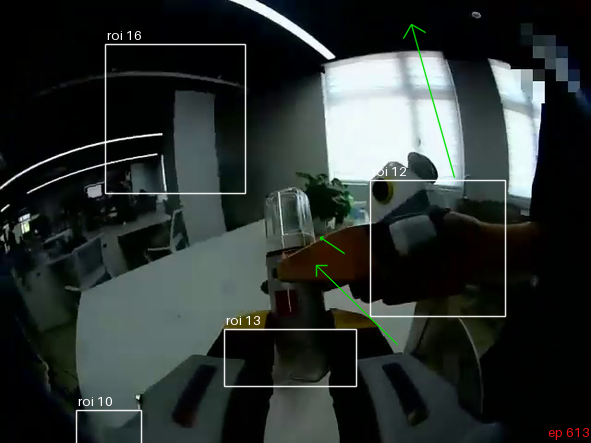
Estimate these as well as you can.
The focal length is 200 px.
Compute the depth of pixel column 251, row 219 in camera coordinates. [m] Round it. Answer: 3.6 m
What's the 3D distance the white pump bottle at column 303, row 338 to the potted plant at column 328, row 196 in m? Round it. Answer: 1.0 m
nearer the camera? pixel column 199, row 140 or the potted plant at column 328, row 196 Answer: the potted plant at column 328, row 196
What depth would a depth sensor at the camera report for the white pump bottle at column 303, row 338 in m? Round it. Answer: 0.1 m
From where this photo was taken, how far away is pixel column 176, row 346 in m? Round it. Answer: 0.4 m
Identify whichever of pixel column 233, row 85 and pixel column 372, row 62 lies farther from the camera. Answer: pixel column 233, row 85
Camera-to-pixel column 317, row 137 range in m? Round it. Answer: 2.5 m
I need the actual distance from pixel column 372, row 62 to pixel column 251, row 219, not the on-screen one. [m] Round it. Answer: 3.3 m
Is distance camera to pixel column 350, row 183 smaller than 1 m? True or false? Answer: false
